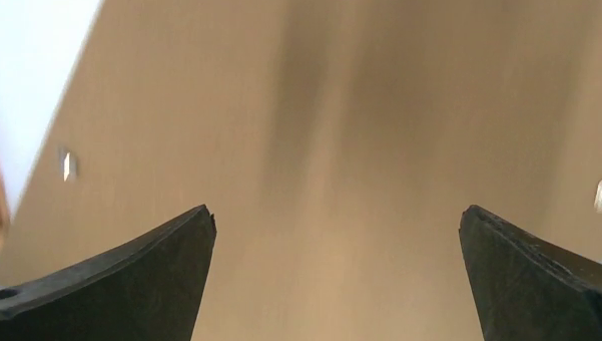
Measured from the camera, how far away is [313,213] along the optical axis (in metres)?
0.259

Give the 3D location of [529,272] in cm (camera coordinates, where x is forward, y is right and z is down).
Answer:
(9.1, 5.0, 2.2)

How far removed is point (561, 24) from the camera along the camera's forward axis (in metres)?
0.198

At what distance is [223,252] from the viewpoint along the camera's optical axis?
0.921 ft

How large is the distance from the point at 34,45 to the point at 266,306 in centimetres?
23.7

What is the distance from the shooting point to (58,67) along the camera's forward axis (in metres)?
0.304

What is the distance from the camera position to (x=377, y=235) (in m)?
0.249

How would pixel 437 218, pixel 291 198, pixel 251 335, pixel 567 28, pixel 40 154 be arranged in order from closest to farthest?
pixel 567 28
pixel 437 218
pixel 291 198
pixel 251 335
pixel 40 154

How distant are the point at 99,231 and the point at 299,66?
0.592 feet

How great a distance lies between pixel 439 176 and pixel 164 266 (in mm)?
164

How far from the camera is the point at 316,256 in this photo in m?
0.263

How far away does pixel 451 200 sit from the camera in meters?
0.231

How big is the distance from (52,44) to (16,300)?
280 millimetres

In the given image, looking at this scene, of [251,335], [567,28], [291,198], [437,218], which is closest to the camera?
[567,28]

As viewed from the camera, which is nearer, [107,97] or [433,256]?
[433,256]

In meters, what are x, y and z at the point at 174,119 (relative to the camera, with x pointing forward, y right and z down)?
(0.279, -0.079, -0.032)

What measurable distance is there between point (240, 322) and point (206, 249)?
15.8 centimetres

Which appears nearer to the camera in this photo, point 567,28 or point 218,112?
point 567,28

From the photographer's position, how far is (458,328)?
0.236 meters

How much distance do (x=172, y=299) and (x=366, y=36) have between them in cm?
17.4

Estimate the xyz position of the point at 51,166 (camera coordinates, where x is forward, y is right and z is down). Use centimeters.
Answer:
(31.2, -17.1, -0.3)

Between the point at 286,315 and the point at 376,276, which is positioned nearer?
the point at 376,276

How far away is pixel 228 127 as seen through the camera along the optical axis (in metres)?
0.269
